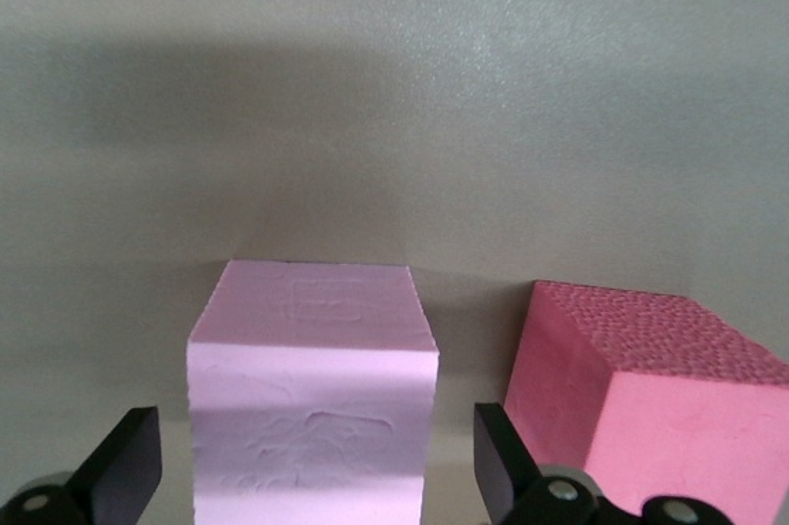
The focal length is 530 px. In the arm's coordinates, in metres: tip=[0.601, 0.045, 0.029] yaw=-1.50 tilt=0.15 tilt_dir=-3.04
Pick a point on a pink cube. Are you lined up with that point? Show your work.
Pink cube: pixel (314, 356)
Where the gripper would land: (317, 414)
Offset right in the image: about 0.001 m
Offset up in the image: about 0.033 m
Image right, in the arm's axes = (cos(yaw), sin(yaw)) = (cos(-1.50), sin(-1.50)) = (0.071, -0.997)
Image up, in the arm's axes = (-sin(yaw), cos(yaw)) = (0.997, 0.071)
Move = offset right * image right + offset up * image up = 0.001 * (0.071, -0.997) + 0.033 * (0.997, 0.071) = (0.033, 0.001) m
Target = tip + move = (0.601, 0.045) + (0.033, 0.001) = (0.634, 0.046) m
Distance to move = sqrt(0.033^2 + 0.001^2) = 0.033 m
Lined up (within 0.02 m)? 0.033 >= 0.02, so no
